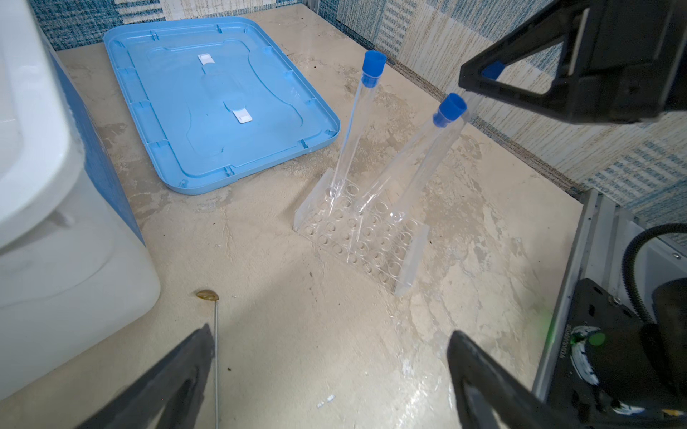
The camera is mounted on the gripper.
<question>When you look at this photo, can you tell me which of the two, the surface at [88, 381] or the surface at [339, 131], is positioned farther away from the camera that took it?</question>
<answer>The surface at [339, 131] is more distant.</answer>
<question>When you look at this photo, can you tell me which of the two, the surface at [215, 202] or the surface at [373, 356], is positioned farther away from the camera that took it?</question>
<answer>The surface at [215, 202] is more distant.</answer>
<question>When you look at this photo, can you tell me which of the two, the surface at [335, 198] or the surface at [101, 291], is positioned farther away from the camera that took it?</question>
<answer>The surface at [335, 198] is more distant.</answer>
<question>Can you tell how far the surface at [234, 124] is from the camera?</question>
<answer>Its depth is about 13.1 inches.</answer>
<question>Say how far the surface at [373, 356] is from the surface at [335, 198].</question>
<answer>They're about 6.6 inches apart.</answer>
